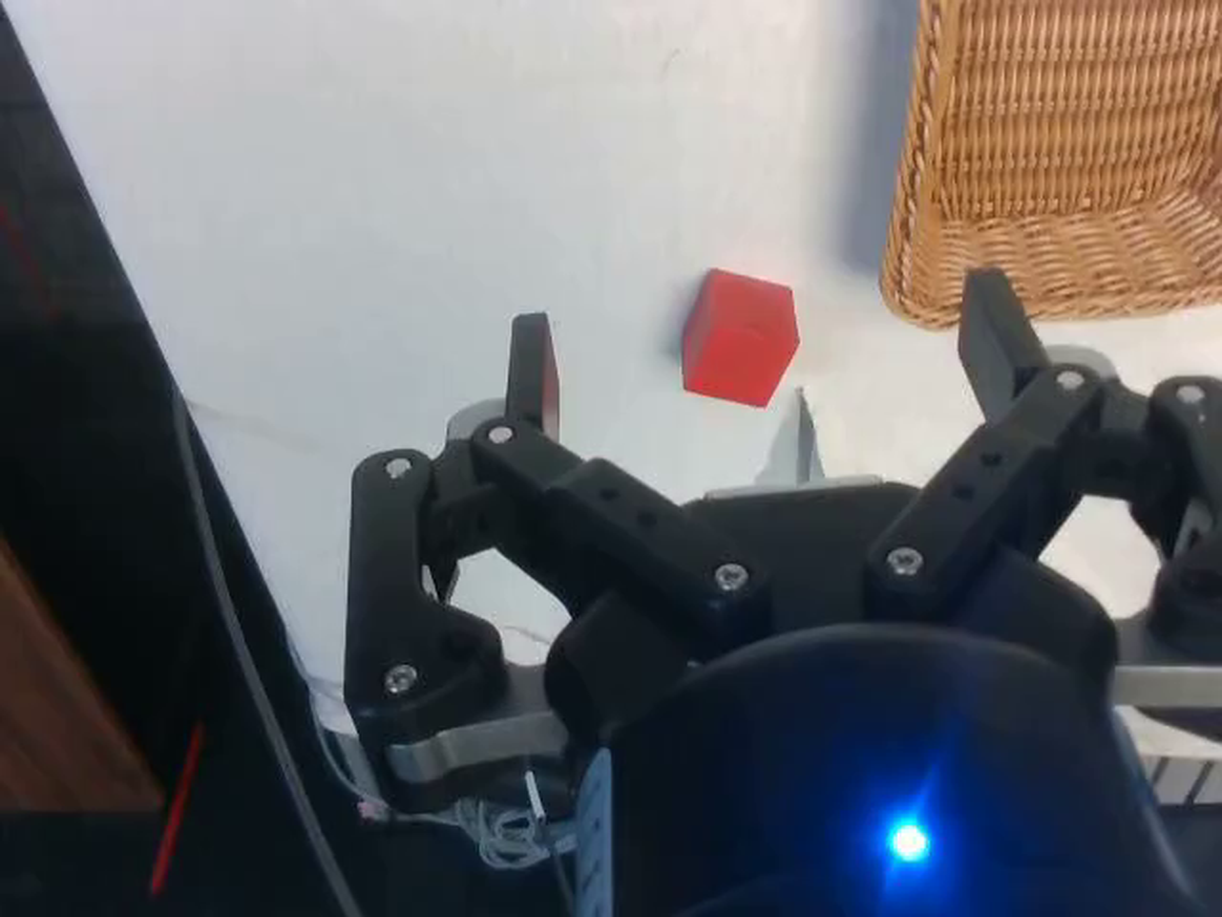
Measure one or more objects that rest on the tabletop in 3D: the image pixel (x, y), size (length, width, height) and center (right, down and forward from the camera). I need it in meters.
- red cube: [741, 335]; [0.053, 0.049, 0.050]; [0.068, -0.069, 0.636] m

